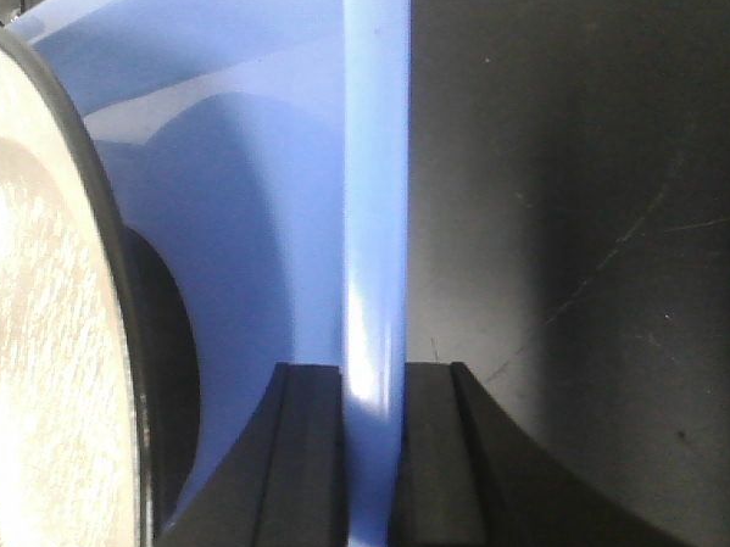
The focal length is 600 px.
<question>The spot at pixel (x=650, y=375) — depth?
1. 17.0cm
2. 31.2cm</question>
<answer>2</answer>
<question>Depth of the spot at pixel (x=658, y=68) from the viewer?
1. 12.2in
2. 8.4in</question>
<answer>1</answer>
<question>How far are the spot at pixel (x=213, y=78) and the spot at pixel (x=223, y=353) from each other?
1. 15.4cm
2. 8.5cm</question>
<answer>2</answer>
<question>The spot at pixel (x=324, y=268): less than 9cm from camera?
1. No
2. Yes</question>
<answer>1</answer>
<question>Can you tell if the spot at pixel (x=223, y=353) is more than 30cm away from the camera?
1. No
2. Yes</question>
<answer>1</answer>
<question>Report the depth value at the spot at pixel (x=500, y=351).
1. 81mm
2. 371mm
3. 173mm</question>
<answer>2</answer>
